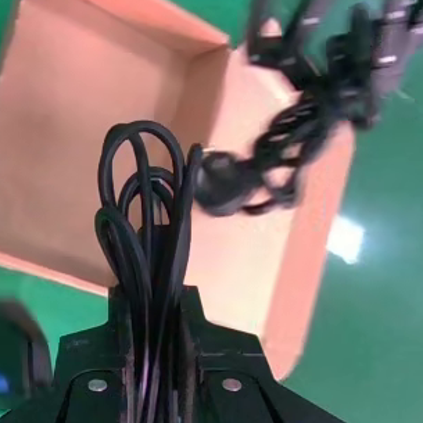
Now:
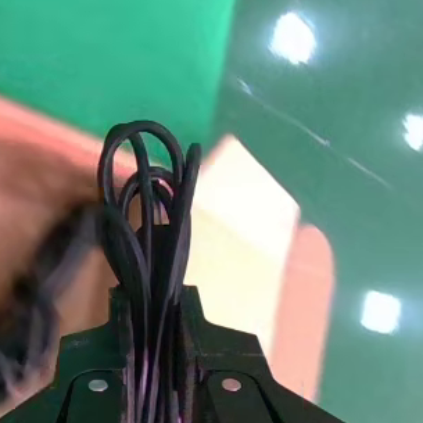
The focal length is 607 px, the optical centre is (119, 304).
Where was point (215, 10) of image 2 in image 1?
out of view
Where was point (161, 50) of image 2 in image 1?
out of view
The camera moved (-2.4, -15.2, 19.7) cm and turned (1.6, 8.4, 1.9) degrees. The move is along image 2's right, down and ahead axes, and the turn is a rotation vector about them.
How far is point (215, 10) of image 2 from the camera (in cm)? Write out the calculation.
In image 1: out of view, so can't triangulate
Depth ≈ 42.5 cm
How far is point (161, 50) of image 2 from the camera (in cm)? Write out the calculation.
In image 1: out of view, so can't triangulate
Depth ≈ 39.7 cm
